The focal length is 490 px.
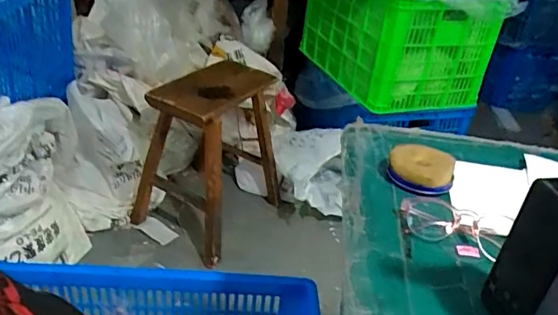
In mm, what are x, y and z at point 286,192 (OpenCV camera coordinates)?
(27, 121, 1685)

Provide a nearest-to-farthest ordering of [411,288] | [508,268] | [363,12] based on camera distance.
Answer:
[508,268] < [411,288] < [363,12]

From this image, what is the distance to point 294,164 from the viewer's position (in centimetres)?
162.4

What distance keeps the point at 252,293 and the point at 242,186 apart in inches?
33.31

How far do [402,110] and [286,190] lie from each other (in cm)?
46.8

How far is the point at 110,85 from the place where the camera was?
1467 millimetres

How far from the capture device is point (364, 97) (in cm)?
154.7

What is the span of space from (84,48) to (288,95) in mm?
709

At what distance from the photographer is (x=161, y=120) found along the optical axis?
147.8cm

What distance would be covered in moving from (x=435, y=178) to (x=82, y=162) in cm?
115.1

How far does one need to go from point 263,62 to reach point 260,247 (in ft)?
2.11

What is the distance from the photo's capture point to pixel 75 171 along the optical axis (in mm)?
1429

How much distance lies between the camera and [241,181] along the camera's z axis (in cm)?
177.1

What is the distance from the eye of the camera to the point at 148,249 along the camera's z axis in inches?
59.09

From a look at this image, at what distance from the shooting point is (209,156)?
1332 millimetres

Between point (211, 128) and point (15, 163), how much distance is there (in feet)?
1.54

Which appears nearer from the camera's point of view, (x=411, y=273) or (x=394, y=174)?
(x=411, y=273)

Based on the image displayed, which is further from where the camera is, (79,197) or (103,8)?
(103,8)

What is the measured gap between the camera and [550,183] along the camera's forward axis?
34.1 cm

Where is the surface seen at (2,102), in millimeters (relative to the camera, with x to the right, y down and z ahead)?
(-647, -129, 1153)

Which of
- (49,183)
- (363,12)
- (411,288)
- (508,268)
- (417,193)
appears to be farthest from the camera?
(363,12)

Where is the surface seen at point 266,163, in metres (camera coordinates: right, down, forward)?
(-0.044, 0.021, 1.686)

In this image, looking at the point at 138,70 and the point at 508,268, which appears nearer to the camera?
the point at 508,268
